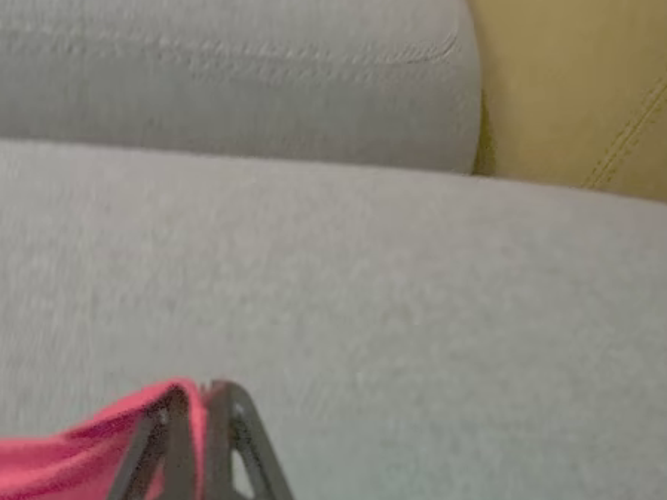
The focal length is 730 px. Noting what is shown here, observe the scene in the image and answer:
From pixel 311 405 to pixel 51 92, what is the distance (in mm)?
219

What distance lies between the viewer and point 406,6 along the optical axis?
39.7cm

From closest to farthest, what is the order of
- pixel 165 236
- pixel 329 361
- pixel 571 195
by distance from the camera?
pixel 329 361, pixel 165 236, pixel 571 195

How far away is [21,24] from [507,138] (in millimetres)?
264

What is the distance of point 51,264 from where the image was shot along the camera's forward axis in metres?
0.186

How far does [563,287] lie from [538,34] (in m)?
0.220

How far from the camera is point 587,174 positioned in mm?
407

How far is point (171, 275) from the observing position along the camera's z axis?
196mm

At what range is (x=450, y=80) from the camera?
40.4 centimetres

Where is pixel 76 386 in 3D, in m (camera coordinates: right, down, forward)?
(-0.058, 0.031, 0.159)

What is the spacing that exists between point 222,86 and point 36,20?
3.43 inches

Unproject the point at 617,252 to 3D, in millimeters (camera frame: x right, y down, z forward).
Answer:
(94, 2, 271)

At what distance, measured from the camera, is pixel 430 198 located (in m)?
0.272

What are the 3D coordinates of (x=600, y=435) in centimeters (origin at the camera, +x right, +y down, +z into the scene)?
(6.8, 4.8, 19.8)

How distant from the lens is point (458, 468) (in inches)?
6.90

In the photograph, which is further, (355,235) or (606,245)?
(606,245)

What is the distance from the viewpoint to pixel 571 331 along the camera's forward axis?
227 mm

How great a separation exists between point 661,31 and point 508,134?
9.5 cm

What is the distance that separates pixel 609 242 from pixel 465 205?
51 millimetres

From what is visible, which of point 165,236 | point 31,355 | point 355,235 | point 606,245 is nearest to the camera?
point 31,355

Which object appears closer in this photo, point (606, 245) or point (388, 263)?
point (388, 263)

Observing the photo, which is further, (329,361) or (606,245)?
(606,245)

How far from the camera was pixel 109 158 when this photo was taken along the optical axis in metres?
0.247
